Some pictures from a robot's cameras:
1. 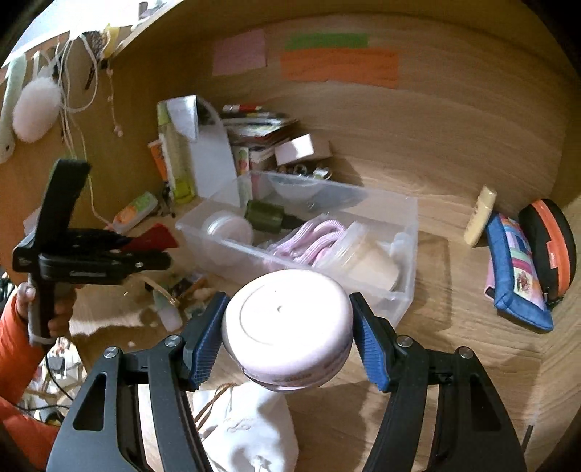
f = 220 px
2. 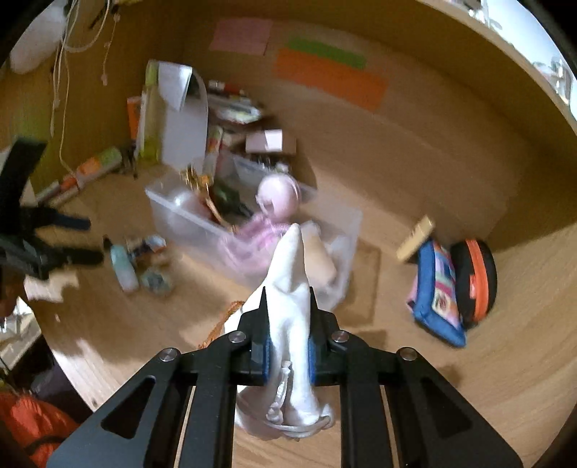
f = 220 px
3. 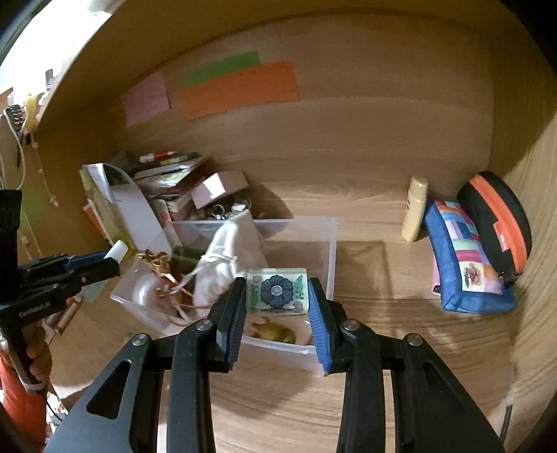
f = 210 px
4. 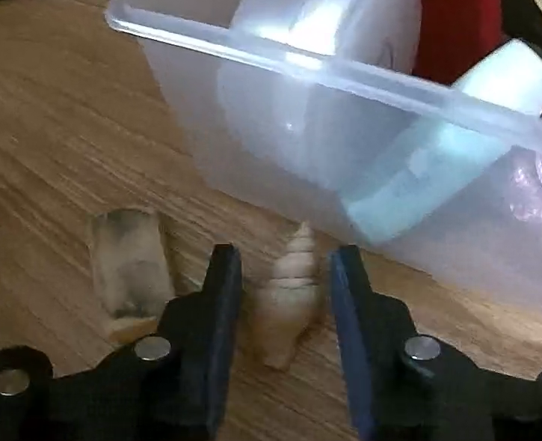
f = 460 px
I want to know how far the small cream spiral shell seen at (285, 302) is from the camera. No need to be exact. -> The small cream spiral shell seen at (285, 302) has a depth from the camera of 128 mm.
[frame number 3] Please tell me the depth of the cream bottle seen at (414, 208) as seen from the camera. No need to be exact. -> The range from the camera to the cream bottle seen at (414, 208) is 262 mm.
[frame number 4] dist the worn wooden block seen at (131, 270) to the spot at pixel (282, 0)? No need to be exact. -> The distance from the worn wooden block seen at (131, 270) to the spot at pixel (282, 0) is 86 mm.
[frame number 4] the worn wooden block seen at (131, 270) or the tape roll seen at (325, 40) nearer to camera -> Between the worn wooden block seen at (131, 270) and the tape roll seen at (325, 40), the one that comes first in depth is the tape roll.
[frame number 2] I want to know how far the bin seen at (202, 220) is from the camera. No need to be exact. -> The camera sees the bin seen at (202, 220) at a depth of 221 mm.
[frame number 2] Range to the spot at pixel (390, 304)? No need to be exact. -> As far as I can tell, the spot at pixel (390, 304) is 309 mm from the camera.
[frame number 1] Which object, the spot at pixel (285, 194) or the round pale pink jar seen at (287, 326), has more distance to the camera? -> Of the pair the spot at pixel (285, 194) and the round pale pink jar seen at (287, 326), the one farther out is the spot at pixel (285, 194).
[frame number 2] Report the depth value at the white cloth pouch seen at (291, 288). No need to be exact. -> The image puts the white cloth pouch seen at (291, 288) at a depth of 104 mm.
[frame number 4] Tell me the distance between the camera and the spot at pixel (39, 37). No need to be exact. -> Relative to the camera, the spot at pixel (39, 37) sits at a depth of 209 mm.
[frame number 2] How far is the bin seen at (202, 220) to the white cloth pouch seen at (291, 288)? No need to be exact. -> The straight-line distance between the bin seen at (202, 220) and the white cloth pouch seen at (291, 288) is 154 mm.
